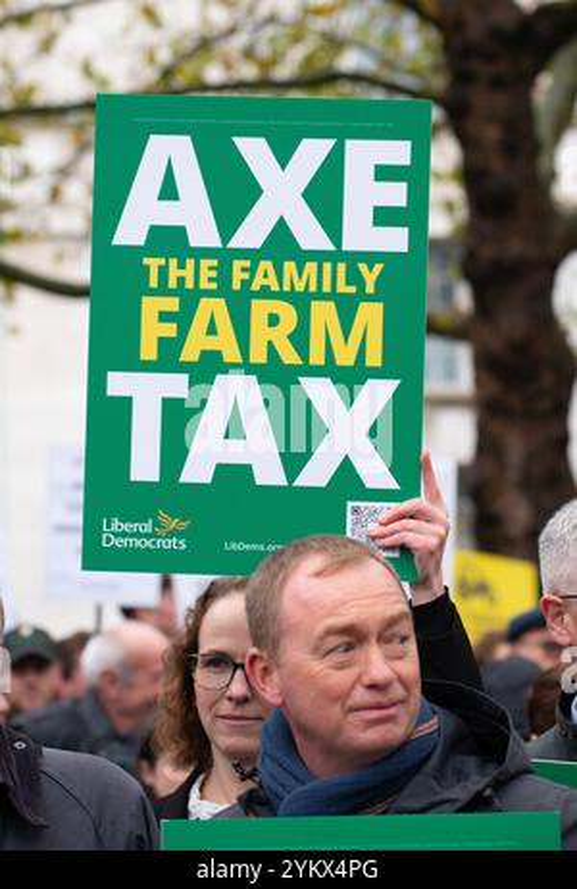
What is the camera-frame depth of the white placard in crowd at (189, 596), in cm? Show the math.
Opposite edges: (213, 576), (178, 625)
Real size across the line of sight ≈ 28.1 cm
Size in the image = √((213 - 178)² + (625 - 576)²) = 60 px
Focal length ≈ 2280 px
Distance = focal length · real size / size in the image = 2280 · 28.1 / 60 = 1067.8 cm
